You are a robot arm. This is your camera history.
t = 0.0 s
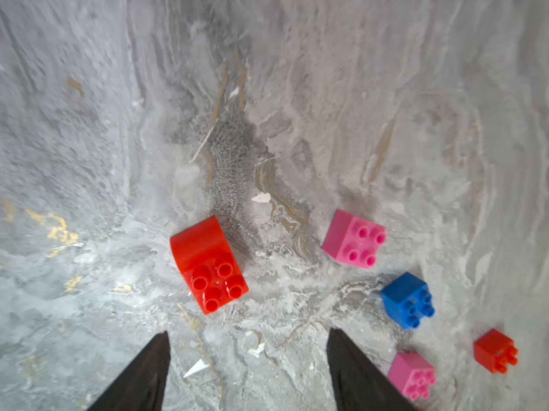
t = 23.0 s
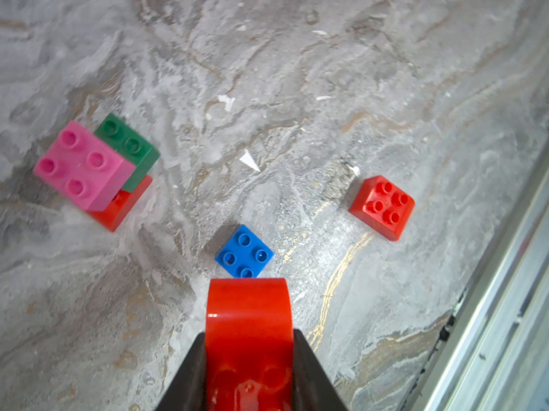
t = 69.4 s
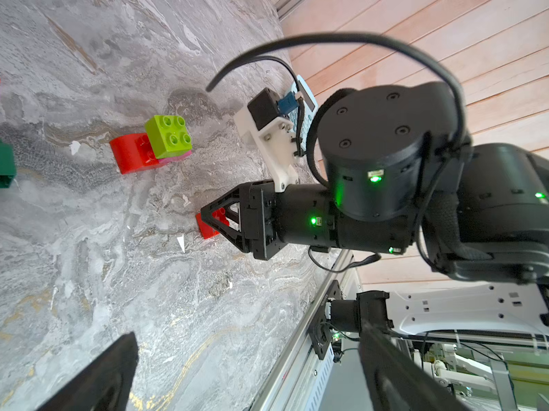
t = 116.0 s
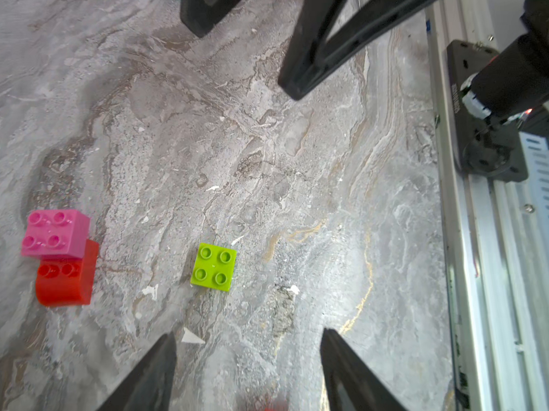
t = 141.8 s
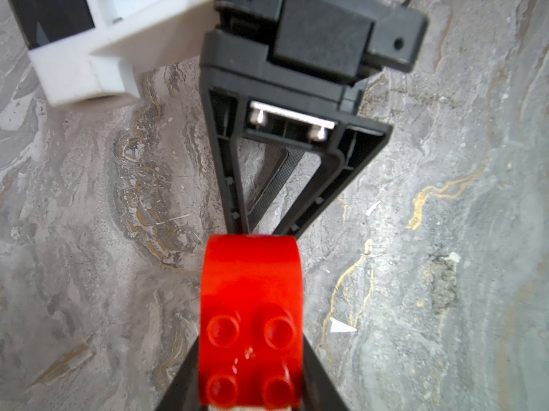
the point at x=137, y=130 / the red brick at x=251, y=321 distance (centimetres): 16.3
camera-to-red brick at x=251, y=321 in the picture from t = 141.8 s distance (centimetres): 7.0
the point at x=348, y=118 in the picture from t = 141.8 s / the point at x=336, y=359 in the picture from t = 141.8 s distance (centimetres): 15.5
